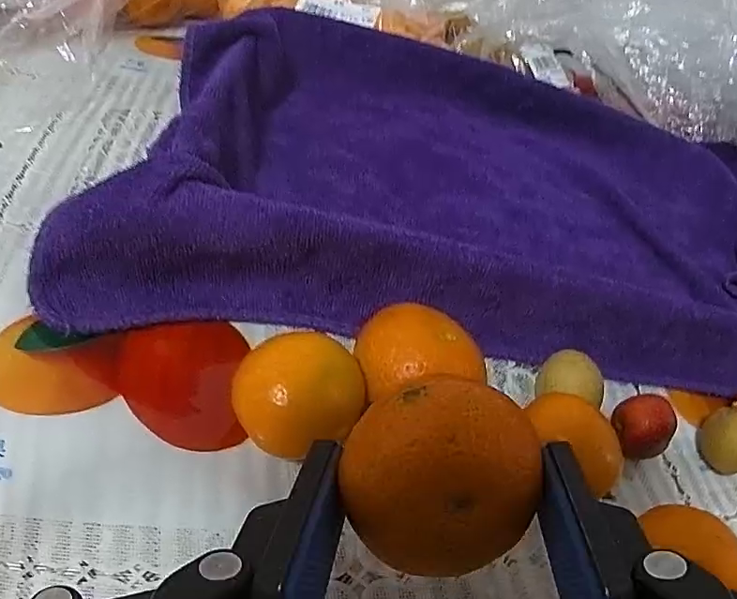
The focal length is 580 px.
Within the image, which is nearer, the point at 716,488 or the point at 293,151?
the point at 716,488

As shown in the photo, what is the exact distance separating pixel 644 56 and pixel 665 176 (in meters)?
0.124

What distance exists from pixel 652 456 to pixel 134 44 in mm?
345

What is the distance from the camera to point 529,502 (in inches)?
4.04

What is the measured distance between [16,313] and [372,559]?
0.421 feet

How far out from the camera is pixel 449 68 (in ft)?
1.090

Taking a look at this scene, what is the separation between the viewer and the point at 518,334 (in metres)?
0.191

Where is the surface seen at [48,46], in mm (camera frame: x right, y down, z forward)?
(-185, -140, 267)

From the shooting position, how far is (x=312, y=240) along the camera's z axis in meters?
0.170

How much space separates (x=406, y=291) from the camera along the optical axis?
18.0 centimetres

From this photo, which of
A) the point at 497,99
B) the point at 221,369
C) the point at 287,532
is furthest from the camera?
the point at 497,99

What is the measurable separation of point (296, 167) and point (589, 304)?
5.43 inches

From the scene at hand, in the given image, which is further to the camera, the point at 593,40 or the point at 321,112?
the point at 593,40

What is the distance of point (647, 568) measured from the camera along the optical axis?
0.070 m

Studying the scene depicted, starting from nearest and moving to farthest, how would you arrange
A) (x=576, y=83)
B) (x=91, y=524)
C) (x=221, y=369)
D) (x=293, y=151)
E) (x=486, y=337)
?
1. (x=91, y=524)
2. (x=221, y=369)
3. (x=486, y=337)
4. (x=293, y=151)
5. (x=576, y=83)

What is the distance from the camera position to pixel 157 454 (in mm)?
141

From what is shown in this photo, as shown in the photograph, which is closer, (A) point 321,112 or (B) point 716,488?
(B) point 716,488

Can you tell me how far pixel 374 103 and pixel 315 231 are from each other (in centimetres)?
17.6

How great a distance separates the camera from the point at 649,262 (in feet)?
0.893

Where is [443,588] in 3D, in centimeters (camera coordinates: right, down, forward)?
(1.8, 7.4, 13.5)

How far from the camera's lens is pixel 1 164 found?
0.204 meters

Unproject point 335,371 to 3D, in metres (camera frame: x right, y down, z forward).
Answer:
(-0.009, 0.018, 0.145)

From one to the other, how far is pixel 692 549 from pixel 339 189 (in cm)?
19.2
